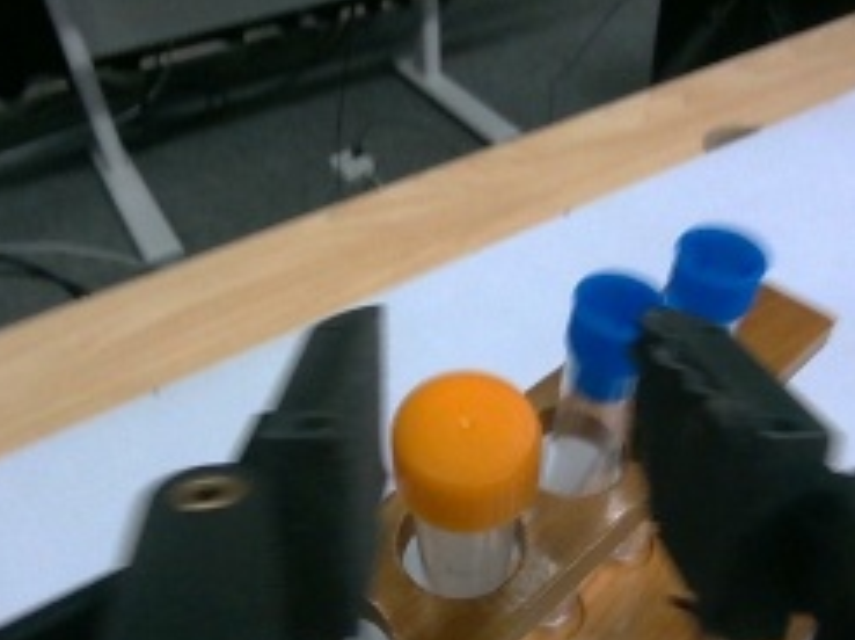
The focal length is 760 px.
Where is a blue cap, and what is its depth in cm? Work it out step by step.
Position in the image: (721, 266)
Edge pixels: (676, 260), (756, 286)
Apparent span = √((756 - 676)² + (286 - 260)²) = 84 px
Actual span ≈ 1.4 cm
Depth = focal length · actual span / apparent span = 760 · 1.4 / 84 = 12.7 cm
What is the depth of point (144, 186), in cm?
148.0
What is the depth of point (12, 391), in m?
0.310
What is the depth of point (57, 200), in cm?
152.8
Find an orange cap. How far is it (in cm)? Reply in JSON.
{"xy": [463, 429], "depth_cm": 9.5}
